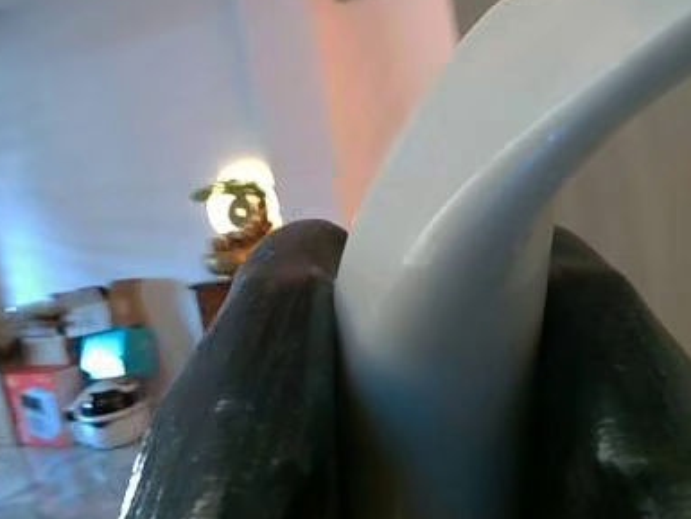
measured depth of pixel (393, 379): 6 cm
pixel (467, 471) distance from lens: 7 cm
depth to pixel (408, 259): 6 cm
camera-to-pixel (424, 507) distance: 7 cm
pixel (347, 263) depth value: 7 cm
pixel (519, 448) camera distance: 7 cm
pixel (650, 320) camera range: 6 cm
